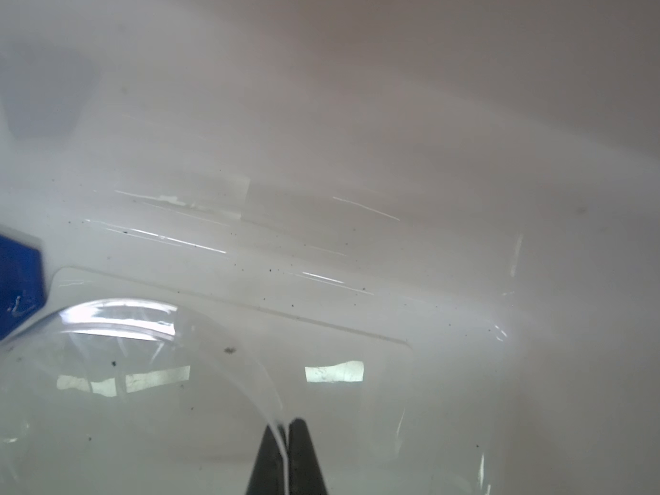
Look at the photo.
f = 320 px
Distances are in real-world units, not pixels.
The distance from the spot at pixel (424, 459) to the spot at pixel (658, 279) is 6.5 inches.
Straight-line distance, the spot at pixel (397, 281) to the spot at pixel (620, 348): 5.3 inches.
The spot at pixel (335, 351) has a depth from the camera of 6.0 inches.
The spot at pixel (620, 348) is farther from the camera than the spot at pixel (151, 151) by 2.5 inches.
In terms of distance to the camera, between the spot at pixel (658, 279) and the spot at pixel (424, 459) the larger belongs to the spot at pixel (658, 279).
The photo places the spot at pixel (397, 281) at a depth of 6.5 inches.
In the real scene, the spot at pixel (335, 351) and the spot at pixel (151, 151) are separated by 4.8 inches, point to point.
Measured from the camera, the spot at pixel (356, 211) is 6.3 inches away.
